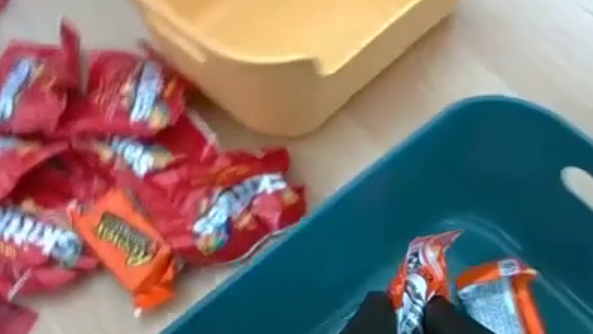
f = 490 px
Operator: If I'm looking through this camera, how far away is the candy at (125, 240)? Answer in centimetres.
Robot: roughly 23.3 centimetres
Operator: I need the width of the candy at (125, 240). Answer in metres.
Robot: roughly 0.029 metres
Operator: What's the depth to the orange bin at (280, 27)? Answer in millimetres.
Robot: roughly 320 millimetres
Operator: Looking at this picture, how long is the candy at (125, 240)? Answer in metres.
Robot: roughly 0.059 metres
